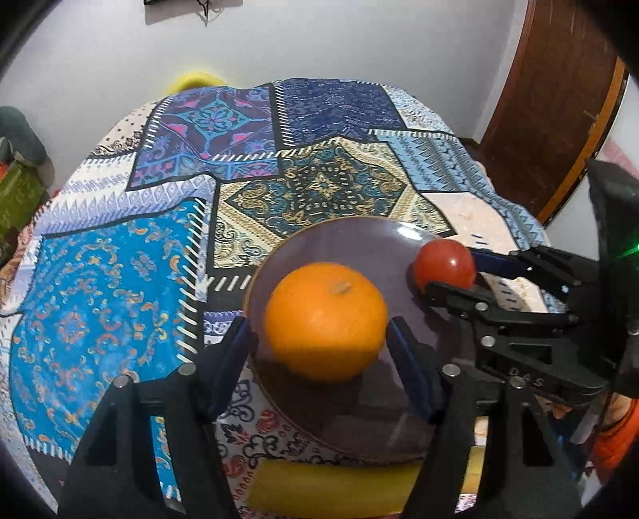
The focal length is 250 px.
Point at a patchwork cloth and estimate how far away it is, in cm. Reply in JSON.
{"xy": [167, 220], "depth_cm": 20.2}
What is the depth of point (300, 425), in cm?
10.5
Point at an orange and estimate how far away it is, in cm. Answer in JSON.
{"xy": [324, 314], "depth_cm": 10.2}
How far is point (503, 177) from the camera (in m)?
1.474
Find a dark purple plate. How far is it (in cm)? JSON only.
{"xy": [362, 416], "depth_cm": 12.0}
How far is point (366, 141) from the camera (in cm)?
31.4
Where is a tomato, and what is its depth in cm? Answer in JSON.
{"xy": [442, 260], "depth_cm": 15.7}
